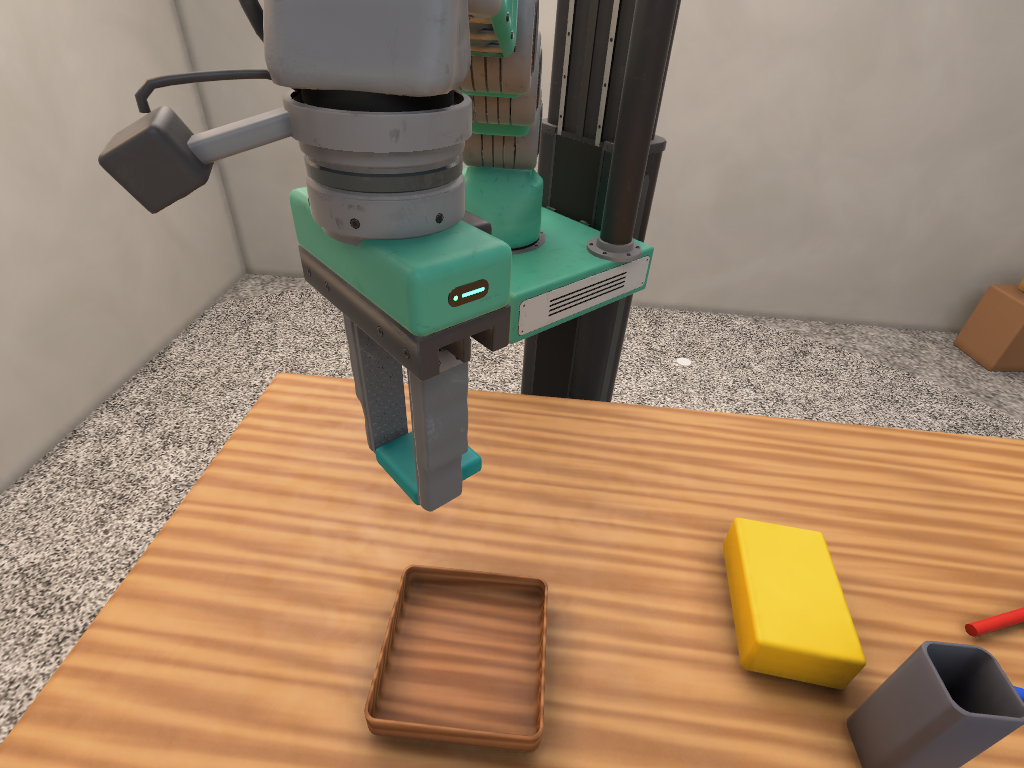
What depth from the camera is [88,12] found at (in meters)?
1.625

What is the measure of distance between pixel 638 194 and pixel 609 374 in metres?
0.439

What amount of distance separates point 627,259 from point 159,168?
0.744m

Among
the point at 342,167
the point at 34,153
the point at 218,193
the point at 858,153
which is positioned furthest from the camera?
the point at 218,193

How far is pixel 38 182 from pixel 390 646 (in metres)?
1.798

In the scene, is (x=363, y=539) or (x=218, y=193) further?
(x=218, y=193)

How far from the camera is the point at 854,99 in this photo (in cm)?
198.2

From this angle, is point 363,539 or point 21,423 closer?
point 363,539

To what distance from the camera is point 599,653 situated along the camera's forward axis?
491 millimetres

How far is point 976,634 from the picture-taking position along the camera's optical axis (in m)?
0.517

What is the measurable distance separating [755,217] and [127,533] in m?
2.468

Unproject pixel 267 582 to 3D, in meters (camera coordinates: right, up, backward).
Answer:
(-0.242, -0.197, -0.531)

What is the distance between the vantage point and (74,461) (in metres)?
1.598

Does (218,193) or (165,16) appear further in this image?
(218,193)

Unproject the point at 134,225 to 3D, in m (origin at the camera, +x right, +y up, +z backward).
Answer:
(-1.325, 0.556, -1.882)

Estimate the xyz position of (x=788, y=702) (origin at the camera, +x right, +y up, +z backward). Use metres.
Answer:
(0.240, -0.276, -0.465)

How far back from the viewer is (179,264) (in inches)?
84.02

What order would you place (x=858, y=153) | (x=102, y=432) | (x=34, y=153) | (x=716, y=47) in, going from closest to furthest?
(x=34, y=153)
(x=102, y=432)
(x=716, y=47)
(x=858, y=153)

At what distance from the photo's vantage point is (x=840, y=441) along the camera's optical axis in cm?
74.5

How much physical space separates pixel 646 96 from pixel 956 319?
8.371 feet

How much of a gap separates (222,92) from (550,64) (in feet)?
4.303

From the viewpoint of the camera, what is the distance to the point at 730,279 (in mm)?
2440

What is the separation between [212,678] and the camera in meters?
0.457
